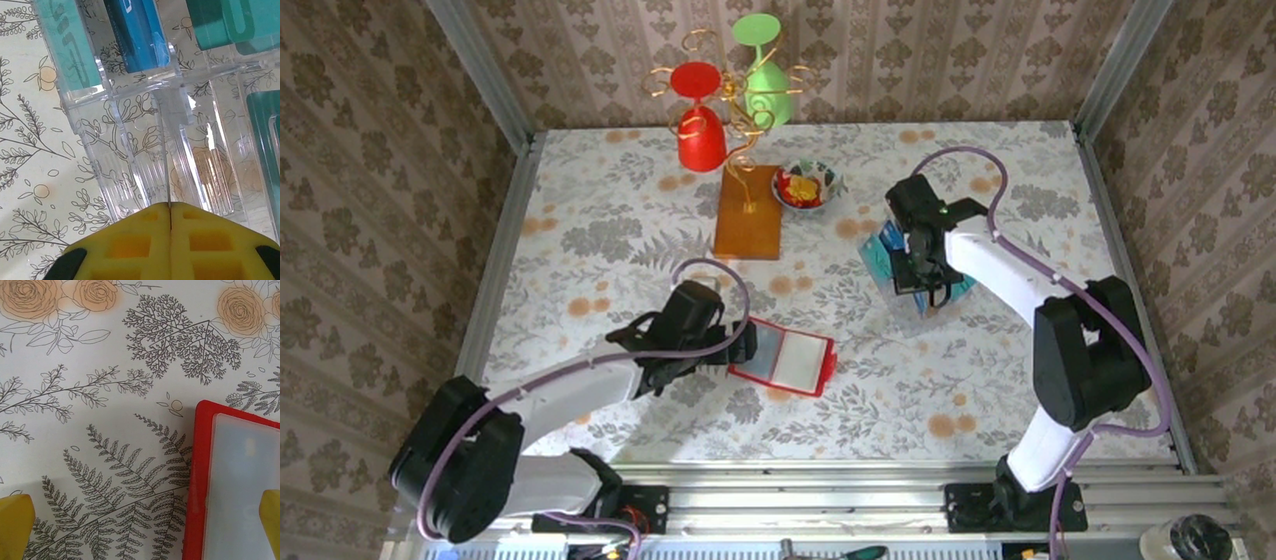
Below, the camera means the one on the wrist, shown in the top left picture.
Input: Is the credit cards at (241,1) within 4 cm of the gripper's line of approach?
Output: no
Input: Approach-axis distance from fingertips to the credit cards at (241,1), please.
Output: approx. 0.2 in
